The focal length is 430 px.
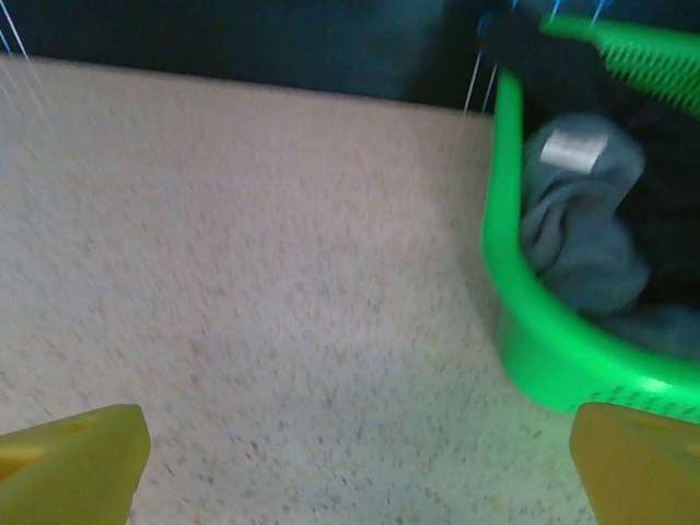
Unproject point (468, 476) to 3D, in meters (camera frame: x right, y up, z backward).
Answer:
(0.057, -0.102, -0.207)

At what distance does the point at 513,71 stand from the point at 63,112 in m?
0.404

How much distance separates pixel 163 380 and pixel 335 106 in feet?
1.070

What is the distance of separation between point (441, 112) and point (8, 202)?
15.57 inches

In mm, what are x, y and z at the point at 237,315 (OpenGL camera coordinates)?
(-70, -30, -262)

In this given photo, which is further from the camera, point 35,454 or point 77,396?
point 77,396

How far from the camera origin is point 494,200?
0.656ft

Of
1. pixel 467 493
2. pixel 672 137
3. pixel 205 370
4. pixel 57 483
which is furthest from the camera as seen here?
pixel 672 137

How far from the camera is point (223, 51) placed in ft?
1.473

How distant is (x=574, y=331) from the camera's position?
0.151 metres

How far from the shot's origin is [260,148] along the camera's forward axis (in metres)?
0.386

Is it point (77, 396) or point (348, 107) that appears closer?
point (77, 396)

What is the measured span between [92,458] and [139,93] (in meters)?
0.458

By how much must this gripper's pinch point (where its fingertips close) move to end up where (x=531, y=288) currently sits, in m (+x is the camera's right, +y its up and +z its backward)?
(0.068, 0.026, -0.071)

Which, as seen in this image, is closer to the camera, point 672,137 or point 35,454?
point 35,454

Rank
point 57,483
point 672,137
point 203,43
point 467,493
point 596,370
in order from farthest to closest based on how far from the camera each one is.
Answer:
point 203,43 > point 672,137 > point 467,493 > point 596,370 > point 57,483

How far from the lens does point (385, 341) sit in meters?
0.257

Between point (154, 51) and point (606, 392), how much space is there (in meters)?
0.512

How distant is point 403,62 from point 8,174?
0.365 m

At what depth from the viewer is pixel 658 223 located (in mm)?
226

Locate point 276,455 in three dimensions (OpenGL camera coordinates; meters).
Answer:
(-0.037, -0.092, -0.208)

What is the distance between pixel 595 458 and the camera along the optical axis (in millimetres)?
85

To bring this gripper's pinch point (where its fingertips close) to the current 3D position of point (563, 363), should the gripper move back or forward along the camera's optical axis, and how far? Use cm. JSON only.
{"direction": "forward", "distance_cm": 8.8}

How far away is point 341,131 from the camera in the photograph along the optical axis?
1.358ft

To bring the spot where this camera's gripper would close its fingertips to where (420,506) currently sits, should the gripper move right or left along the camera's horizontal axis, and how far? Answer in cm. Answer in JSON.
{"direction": "right", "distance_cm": 3.1}

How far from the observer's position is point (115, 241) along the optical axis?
0.297m

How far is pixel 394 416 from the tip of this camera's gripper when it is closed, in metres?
0.141
